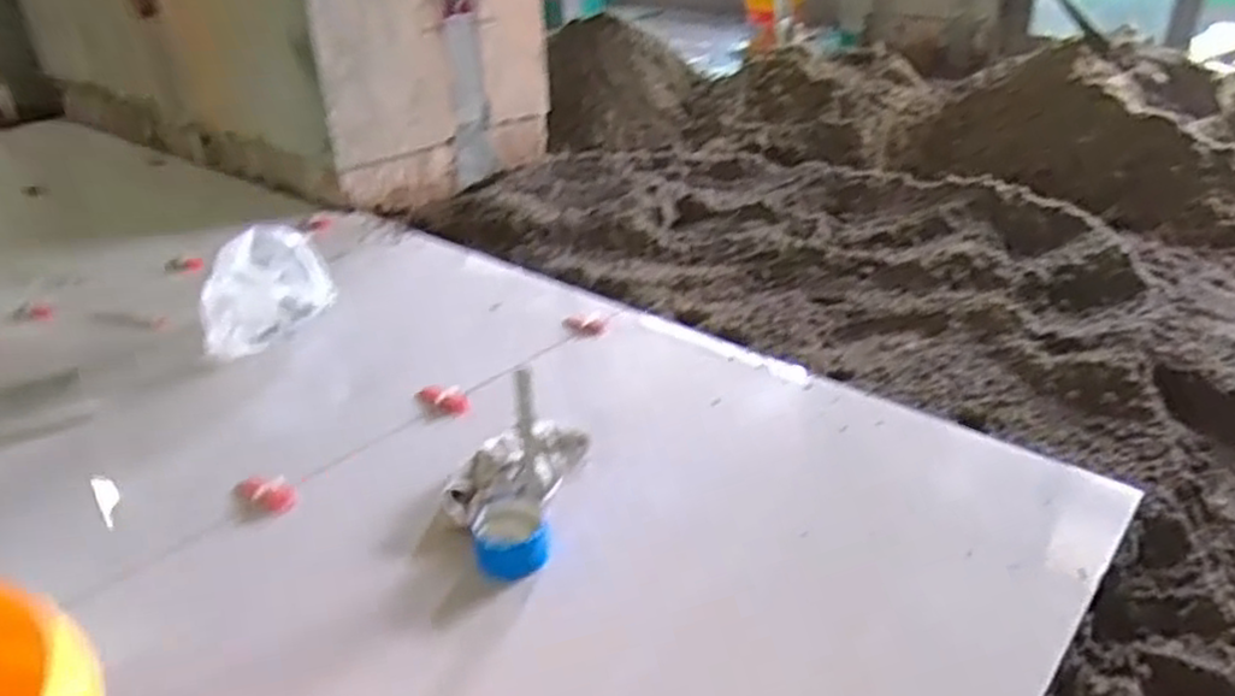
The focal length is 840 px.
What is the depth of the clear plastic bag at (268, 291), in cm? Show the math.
Edges: (204, 350), (329, 270)
Physical span ≈ 22.7 cm
Apparent span = √((329 − 204)² + (350 − 270)²) = 148 px
Distance from the camera = focal length × physical span ÷ apparent span = 840 × 22.7 ÷ 148 = 128.8 cm
